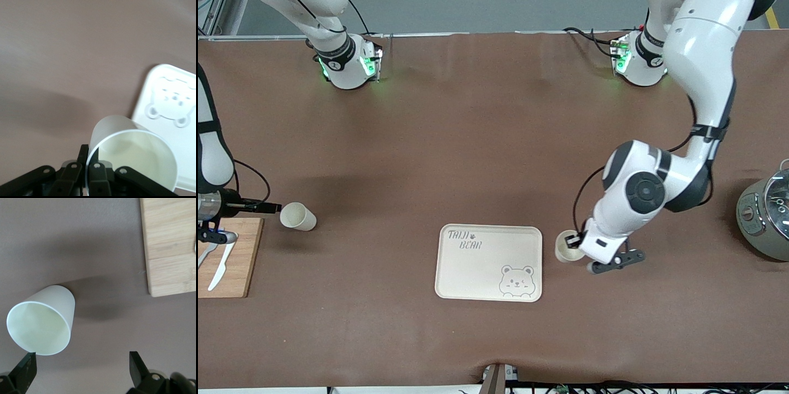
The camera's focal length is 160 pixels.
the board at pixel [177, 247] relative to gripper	right 118mm, then up 118mm, then forward 47mm
